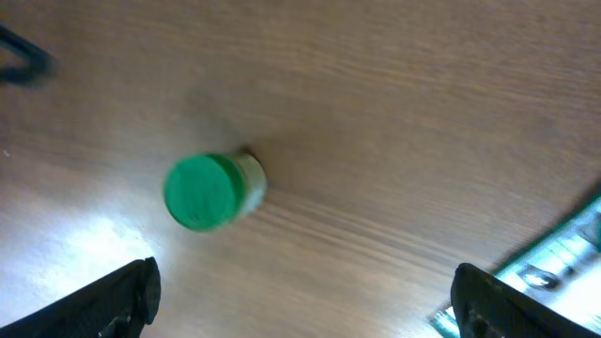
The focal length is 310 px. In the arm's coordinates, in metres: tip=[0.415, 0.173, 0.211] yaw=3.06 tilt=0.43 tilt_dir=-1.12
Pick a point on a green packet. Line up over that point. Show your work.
Green packet: at (551, 270)
Where the gripper would land: (348, 191)
Offset right in the picture: about 0.178 m
Offset up in the picture: about -0.063 m
Picture right, in the arm's axes = (cos(yaw), sin(yaw)) = (cos(3.06), sin(3.06)) = (-0.997, 0.082)
Picture up, in the arm's axes = (-sin(yaw), cos(yaw)) = (-0.082, -0.997)
Move = offset right * picture right + offset up * picture up = 0.178 * (-0.997, 0.082) + (-0.063) * (-0.082, -0.997) = (-0.172, 0.077) m
New position = tip + move = (0.415, 0.173) + (-0.172, 0.077) = (0.243, 0.250) m
Distance to move = sqrt((-0.172)^2 + 0.077^2) = 0.188 m
Already lined up (within 0.02 m)? 0.188 >= 0.02, so no
